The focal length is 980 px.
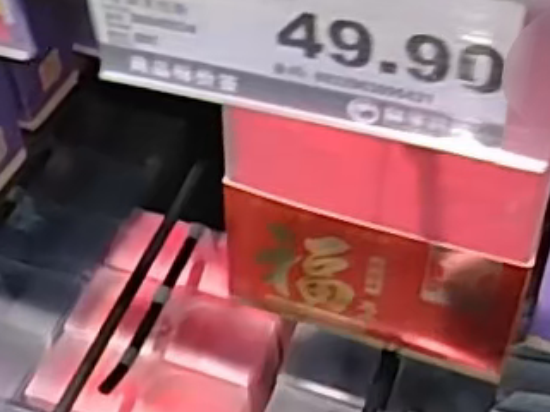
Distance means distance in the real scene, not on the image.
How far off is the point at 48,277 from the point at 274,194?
10.34 inches

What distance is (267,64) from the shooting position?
207 millimetres

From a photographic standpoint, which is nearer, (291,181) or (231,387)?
(291,181)

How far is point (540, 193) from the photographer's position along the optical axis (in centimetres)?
30.3

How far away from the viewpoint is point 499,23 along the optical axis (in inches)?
7.03

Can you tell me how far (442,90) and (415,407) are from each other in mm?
339

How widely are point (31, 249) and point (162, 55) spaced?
0.40 m

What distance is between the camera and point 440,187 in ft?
1.03

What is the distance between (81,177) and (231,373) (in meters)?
0.18

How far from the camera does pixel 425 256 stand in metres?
0.34

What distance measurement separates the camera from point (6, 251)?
589 mm

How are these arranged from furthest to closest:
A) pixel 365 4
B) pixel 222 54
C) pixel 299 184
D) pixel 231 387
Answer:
pixel 231 387 → pixel 299 184 → pixel 222 54 → pixel 365 4

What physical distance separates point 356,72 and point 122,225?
1.352 ft

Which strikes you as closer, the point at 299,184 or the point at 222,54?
the point at 222,54

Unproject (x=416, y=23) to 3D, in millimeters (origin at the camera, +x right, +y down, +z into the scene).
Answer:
(27, -35, 186)

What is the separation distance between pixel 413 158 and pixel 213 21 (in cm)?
12.6

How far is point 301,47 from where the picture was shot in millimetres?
200

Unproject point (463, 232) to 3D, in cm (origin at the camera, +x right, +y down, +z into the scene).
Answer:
(6.2, 0.9, 32.2)

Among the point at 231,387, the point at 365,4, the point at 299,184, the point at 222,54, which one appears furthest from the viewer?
the point at 231,387

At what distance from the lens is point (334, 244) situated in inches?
13.89

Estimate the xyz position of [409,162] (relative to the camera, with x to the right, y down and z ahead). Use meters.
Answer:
(0.044, -0.014, 0.315)

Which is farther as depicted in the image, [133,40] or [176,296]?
[176,296]

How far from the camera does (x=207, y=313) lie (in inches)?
21.64
